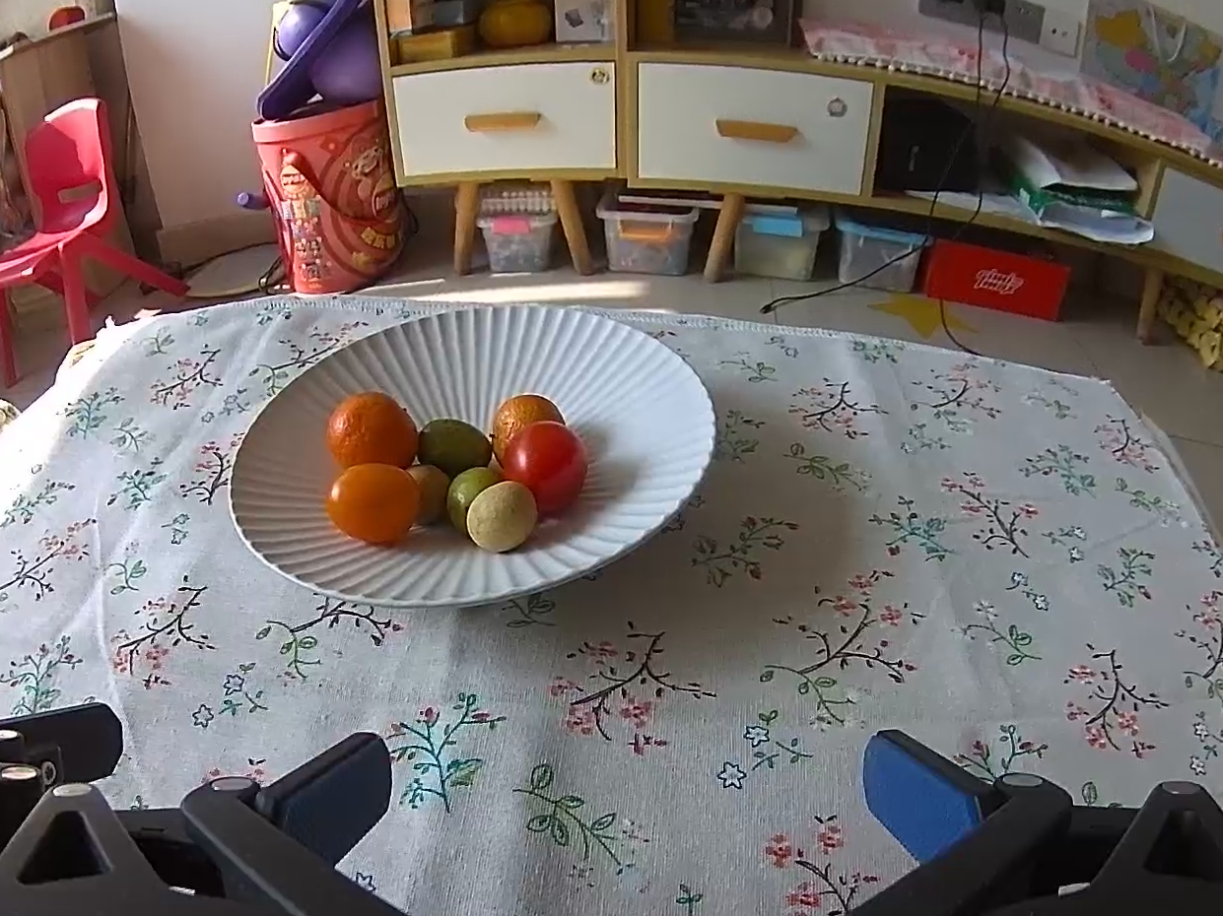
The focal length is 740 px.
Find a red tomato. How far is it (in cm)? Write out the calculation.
Location: (547, 460)
Edges: (517, 432), (578, 494)
Size in the image = sqrt((578 - 517)**2 + (494 - 432)**2) = 87 px
Physical size ~ 3.4 cm
Distance from the camera = focal length * physical size / size in the image = 740 * 3.4 / 87 = 28.9 cm
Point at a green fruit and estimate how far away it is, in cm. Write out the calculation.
Location: (476, 478)
Edges: (450, 520), (486, 467)
Size in the image = sqrt((486 - 450)**2 + (520 - 467)**2) = 64 px
Physical size ~ 2.5 cm
Distance from the camera = focal length * physical size / size in the image = 740 * 2.5 / 64 = 28.9 cm
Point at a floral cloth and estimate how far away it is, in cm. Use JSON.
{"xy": [964, 553], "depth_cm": 30.4}
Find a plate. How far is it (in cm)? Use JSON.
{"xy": [635, 402], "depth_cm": 32.6}
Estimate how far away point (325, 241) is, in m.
1.123
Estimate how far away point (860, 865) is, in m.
0.208
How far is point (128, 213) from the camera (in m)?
1.319
